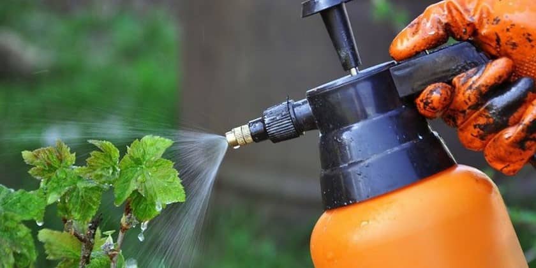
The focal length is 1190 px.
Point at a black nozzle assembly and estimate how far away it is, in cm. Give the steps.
Pixel: (275, 124)
Endpoints: (227, 140), (311, 112)
Size in pixels = √((311 − 227)² + (140 − 112)²) = 89 px
Actual size ≈ 6.0 cm
Distance = focal length × actual size ÷ size in pixels = 1190 × 6.0 ÷ 89 = 80.2 cm
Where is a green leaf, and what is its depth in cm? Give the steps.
Pixel: (148, 178)
Endpoints: (147, 136), (148, 219)
Size in pixels = √((148 − 147)² + (219 − 136)²) = 83 px
Actual size ≈ 5.4 cm
Distance = focal length × actual size ÷ size in pixels = 1190 × 5.4 ÷ 83 = 77.4 cm
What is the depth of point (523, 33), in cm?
76.3
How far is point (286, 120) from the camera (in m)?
0.811
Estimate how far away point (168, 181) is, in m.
0.774
